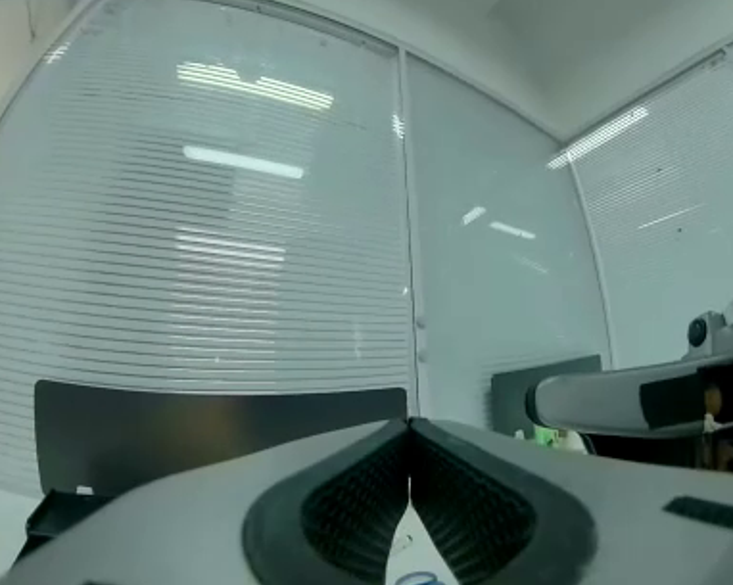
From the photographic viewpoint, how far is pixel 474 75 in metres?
1.24

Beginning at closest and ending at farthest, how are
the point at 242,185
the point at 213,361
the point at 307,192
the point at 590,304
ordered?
1. the point at 213,361
2. the point at 242,185
3. the point at 307,192
4. the point at 590,304

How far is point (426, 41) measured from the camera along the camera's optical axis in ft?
3.75

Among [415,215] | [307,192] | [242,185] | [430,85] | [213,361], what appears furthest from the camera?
[430,85]

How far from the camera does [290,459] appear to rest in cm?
7.7

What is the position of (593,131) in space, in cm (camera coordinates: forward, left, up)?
(131.9, -139.2, 100.7)

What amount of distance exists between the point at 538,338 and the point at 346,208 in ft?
2.79

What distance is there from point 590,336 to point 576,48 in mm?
1987

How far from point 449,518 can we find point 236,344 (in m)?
0.60

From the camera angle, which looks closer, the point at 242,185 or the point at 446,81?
the point at 242,185

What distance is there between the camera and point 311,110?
0.81 meters

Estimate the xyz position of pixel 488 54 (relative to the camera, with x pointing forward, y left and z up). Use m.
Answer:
(1.392, -0.732, 1.509)

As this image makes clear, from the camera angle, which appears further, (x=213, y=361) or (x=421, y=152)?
(x=421, y=152)

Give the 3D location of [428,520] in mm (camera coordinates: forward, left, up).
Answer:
(86, -20, -81)

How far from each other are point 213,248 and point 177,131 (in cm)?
34.6

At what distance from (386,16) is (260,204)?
1.23m

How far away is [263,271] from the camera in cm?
65.3

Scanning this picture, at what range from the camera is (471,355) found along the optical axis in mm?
834

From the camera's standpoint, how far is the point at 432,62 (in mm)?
1104

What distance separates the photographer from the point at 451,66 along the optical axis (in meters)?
1.16

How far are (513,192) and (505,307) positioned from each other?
1.810 feet

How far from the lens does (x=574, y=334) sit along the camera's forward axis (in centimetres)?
110.8

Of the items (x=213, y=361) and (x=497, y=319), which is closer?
(x=213, y=361)
